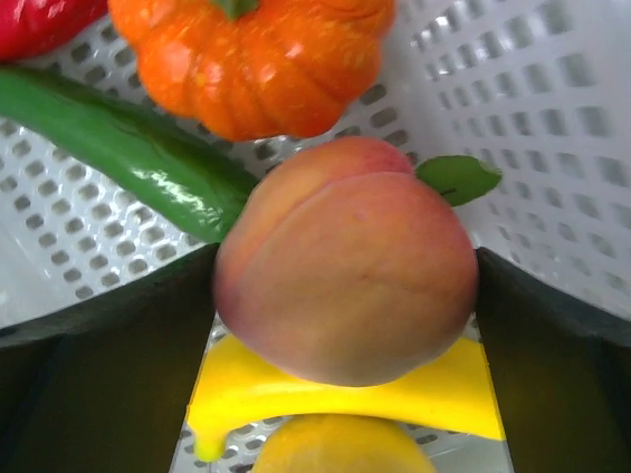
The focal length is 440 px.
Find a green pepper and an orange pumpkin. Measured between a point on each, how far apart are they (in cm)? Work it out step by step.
Green pepper: pixel (116, 148), depth ≈ 14.5 cm
Orange pumpkin: pixel (250, 27), depth ≈ 11.2 cm
Gap across the image ≈ 5.9 cm
Depth gap = 14.5 − 11.2 = 3.3 cm
Straight-line distance = √(gap across the image² + depth gap²) = √(5.9² + 3.3²) = 6.8 cm
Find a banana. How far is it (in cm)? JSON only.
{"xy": [327, 402], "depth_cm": 16.0}
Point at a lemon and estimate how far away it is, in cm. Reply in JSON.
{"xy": [346, 451], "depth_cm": 15.5}
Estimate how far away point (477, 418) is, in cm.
16.1
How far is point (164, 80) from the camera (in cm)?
12.0
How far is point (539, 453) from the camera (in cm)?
9.2
